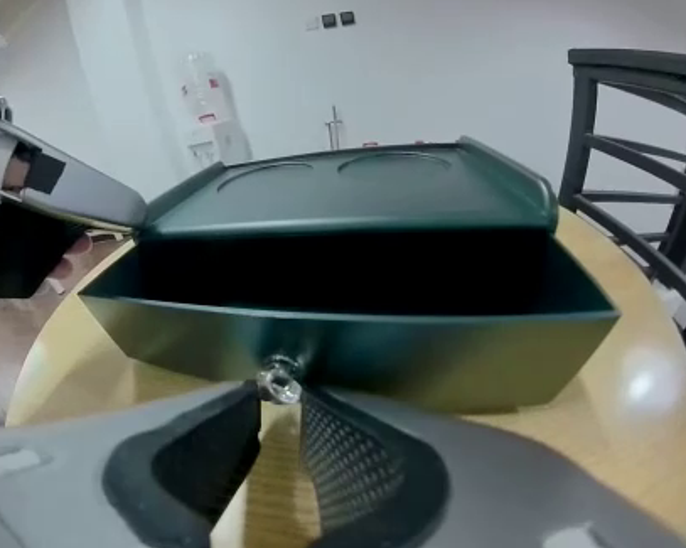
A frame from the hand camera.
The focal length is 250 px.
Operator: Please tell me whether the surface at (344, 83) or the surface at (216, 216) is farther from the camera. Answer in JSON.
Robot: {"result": "surface at (344, 83)"}
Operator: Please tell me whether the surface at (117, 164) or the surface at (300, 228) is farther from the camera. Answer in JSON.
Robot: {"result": "surface at (117, 164)"}
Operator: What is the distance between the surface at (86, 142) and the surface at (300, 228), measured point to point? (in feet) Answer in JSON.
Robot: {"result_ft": 8.2}
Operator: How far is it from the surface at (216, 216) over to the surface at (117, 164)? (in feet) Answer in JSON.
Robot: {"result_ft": 6.6}
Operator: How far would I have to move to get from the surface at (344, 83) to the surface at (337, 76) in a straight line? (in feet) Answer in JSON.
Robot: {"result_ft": 0.2}
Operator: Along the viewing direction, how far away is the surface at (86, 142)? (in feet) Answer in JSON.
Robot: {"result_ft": 4.1}
